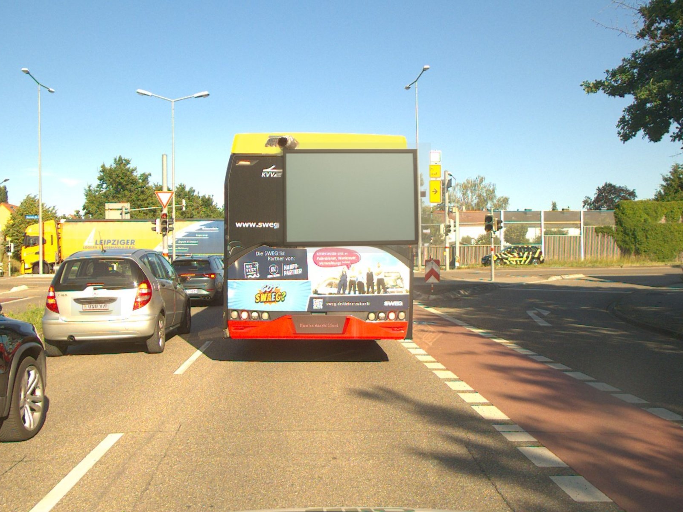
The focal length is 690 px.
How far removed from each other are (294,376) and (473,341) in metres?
4.52

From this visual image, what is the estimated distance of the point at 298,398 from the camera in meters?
8.92

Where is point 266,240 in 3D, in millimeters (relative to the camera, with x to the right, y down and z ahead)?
(-984, -196, 9035)

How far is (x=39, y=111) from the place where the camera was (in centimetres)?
4377

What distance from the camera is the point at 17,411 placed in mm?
5505

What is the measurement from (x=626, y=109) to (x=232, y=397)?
1122 centimetres

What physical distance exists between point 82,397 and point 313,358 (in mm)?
3475

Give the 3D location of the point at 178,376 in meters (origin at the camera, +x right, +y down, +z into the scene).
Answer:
(-2.03, 1.43, 8.54)

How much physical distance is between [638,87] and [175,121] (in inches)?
919

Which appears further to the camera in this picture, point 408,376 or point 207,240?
point 207,240

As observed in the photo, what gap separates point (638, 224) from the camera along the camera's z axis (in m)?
66.0

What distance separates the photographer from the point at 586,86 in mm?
14492

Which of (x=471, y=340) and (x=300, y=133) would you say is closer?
(x=300, y=133)

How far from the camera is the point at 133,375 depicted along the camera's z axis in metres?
8.66

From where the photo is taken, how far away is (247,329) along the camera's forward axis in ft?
30.1

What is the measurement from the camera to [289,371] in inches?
351

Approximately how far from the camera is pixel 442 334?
13143 millimetres

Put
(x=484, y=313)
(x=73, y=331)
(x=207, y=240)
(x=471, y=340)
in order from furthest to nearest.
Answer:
(x=207, y=240), (x=484, y=313), (x=471, y=340), (x=73, y=331)

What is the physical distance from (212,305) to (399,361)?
11125 mm

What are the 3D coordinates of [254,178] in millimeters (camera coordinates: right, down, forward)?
(-1148, -968, 9034)

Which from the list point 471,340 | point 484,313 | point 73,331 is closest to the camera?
point 73,331

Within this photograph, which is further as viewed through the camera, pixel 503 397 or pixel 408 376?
pixel 408 376

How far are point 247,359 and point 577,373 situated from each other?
4.50 metres
